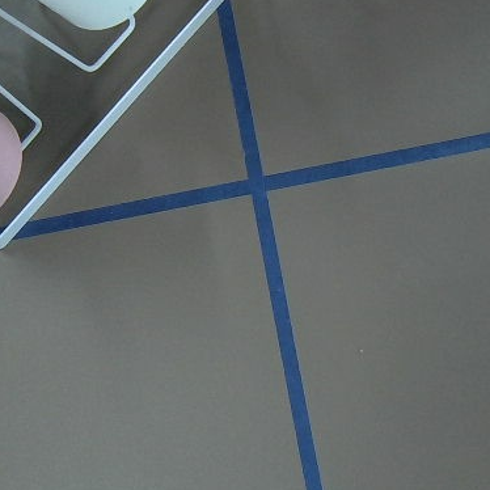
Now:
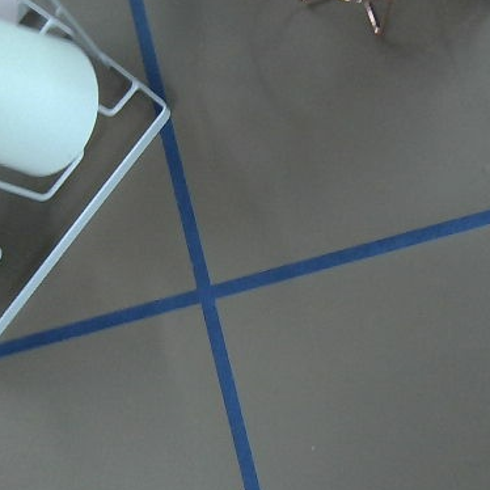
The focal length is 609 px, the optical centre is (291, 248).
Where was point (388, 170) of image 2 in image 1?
[461, 67]
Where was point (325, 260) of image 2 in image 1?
[386, 158]
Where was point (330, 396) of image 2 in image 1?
[381, 301]
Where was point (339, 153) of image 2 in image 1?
[410, 45]
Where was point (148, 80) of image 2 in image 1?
out of view
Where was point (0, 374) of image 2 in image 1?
[33, 252]
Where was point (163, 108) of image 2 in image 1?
out of view
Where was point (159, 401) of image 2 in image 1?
[200, 294]
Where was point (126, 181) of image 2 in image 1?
[178, 59]
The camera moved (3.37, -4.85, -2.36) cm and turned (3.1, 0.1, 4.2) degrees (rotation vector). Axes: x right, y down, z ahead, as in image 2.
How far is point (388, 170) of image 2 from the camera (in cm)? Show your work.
Same point in image 1: (461, 67)
Lens distortion: small
With the camera's turn undone = (461, 67) rotated by (-3.1, -0.1, -4.2) degrees = (445, 91)
Disparity in y = 91 - 170 = -79 px
Pixels from centre = 91 - 248 = -157 px
Depth = (focal length * move down - pixels from centre * move ahead) / disparity = (609 * (-4.85) - (-157) * (-2.36)) / (-79) = (-2953.65 - 370.52) / (-79) = -3324.17 / (-79) = 42.1 cm
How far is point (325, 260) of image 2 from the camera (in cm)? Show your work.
Same point in image 1: (386, 158)
Lens distortion: small
With the camera's turn undone = (386, 158) rotated by (-3.1, -0.1, -4.2) degrees = (379, 185)
Disparity in y = 185 - 260 = -75 px
Pixels from centre = 185 - 248 = -63 px
Depth = (focal length * move down - pixels from centre * move ahead) / disparity = (609 * (-4.85) - (-63) * (-2.36)) / (-75) = (-2953.65 - 148.68) / (-75) = -3102.33 / (-75) = 41.4 cm
